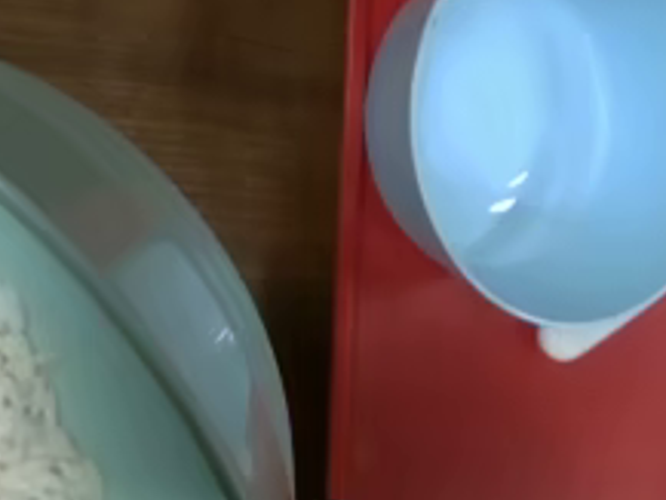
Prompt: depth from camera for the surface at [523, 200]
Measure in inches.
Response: 12.7 inches.

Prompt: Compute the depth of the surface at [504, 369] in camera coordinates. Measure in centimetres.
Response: 33.3 centimetres.

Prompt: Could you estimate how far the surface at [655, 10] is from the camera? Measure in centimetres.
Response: 30.7 centimetres.

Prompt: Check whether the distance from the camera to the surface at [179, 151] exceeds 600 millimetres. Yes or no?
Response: No.

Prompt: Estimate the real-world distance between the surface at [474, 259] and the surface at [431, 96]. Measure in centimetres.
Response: 5.2 centimetres.

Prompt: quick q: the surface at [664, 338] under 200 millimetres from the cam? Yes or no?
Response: No.

